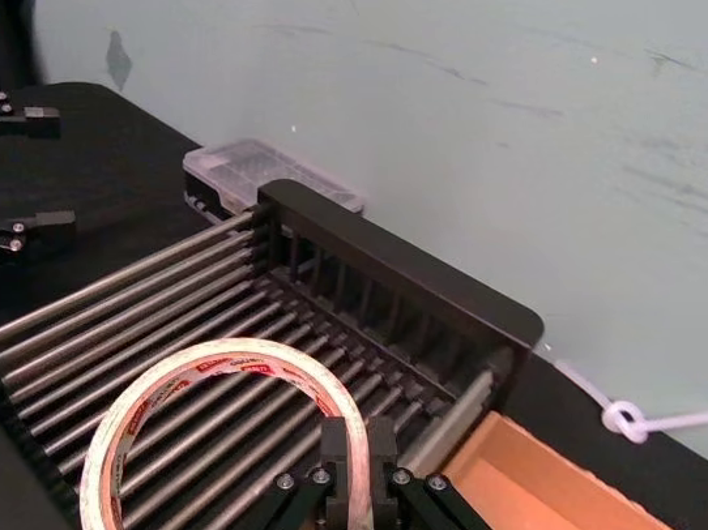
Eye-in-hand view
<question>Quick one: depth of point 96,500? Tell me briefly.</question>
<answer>The camera sees point 96,500 at a depth of 15.8cm.</answer>
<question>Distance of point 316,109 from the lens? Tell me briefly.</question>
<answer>Point 316,109 lies at roughly 46.3cm from the camera.</answer>
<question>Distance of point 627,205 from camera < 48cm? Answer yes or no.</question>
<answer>Yes</answer>
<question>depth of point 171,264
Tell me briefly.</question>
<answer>Seen from the camera, point 171,264 lies at a depth of 32.9cm.</answer>
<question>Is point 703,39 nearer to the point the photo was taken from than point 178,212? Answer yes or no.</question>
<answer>Yes</answer>
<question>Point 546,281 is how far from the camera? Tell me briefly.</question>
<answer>From the lens, point 546,281 is about 36.9cm away.</answer>
